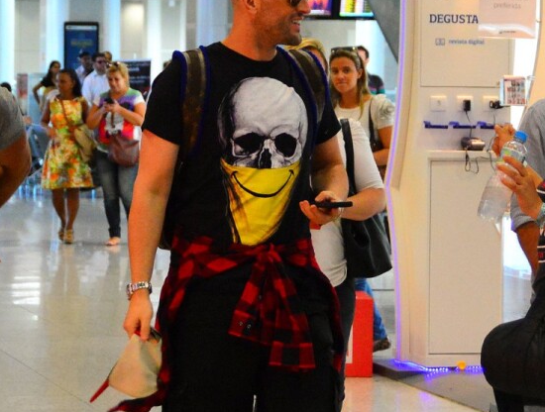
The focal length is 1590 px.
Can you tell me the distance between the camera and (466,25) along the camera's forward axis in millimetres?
7903

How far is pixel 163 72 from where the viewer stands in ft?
11.8

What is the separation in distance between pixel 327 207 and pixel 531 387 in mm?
628

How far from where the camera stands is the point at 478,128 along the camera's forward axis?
26.1ft

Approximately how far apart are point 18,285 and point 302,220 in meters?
7.74

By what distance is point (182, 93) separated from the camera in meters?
3.54

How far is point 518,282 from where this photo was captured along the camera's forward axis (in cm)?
967

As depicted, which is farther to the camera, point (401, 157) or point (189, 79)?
point (401, 157)

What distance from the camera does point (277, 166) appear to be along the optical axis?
3.58 metres

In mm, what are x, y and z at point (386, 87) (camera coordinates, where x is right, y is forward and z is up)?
(2028, 28273, 2096)

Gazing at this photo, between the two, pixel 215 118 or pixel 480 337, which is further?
pixel 480 337

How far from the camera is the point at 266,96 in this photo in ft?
11.8

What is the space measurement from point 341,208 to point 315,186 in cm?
23

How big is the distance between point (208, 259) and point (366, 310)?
4145mm

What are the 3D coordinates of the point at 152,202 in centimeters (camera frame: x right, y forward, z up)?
(-27, 354, 1)

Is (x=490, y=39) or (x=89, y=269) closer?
(x=490, y=39)

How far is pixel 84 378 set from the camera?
7.52 meters

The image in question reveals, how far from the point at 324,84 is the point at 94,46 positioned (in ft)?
84.4

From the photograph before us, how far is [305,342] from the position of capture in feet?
11.6

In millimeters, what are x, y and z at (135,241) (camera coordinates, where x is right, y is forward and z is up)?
(-306, 3547, -79)

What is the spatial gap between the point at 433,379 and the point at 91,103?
1191cm

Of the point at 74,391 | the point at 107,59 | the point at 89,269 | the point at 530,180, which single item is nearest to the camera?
the point at 530,180

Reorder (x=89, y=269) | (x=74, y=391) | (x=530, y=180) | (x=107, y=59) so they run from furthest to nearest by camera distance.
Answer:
(x=107, y=59)
(x=89, y=269)
(x=74, y=391)
(x=530, y=180)
